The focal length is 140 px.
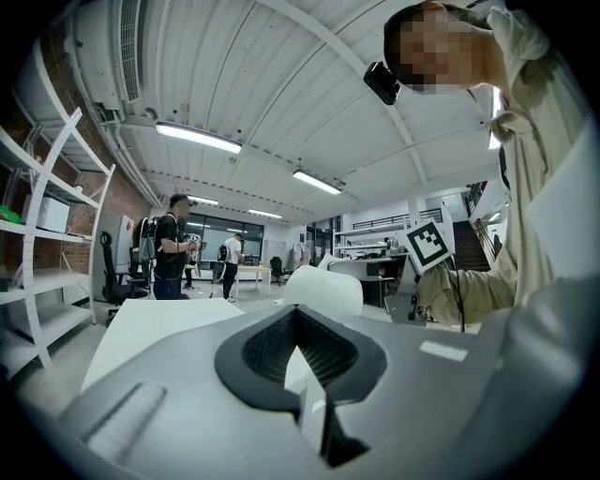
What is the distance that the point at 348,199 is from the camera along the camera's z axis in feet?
12.415

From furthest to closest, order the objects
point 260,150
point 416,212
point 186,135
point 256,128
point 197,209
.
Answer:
1. point 197,209
2. point 416,212
3. point 260,150
4. point 256,128
5. point 186,135

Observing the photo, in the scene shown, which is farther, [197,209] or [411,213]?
[197,209]

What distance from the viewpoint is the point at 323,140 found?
6.399 feet

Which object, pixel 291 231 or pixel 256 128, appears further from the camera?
pixel 291 231

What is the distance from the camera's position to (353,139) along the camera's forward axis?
1.841 metres

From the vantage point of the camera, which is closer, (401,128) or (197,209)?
(401,128)

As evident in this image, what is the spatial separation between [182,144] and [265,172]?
1759 mm

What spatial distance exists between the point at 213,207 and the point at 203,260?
2103 mm

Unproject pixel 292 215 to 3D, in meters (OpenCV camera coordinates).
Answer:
(-0.208, -0.815, 5.065)

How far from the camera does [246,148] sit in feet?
6.715

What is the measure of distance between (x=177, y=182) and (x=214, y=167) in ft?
4.413

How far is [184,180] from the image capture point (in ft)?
9.785

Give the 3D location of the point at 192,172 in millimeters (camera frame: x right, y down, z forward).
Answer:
(-2522, -1564, 2726)

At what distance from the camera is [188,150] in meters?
2.023

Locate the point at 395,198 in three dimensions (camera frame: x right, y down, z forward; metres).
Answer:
(2.491, -1.018, 3.174)

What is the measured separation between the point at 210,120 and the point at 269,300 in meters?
3.755

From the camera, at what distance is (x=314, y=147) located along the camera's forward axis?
2139 millimetres

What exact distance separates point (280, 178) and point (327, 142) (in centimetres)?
146.1

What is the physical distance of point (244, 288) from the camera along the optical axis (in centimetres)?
418.2

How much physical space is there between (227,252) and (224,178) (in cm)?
183.5

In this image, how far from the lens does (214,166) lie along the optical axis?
2.609m

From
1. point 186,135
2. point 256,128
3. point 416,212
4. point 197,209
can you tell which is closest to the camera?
point 186,135
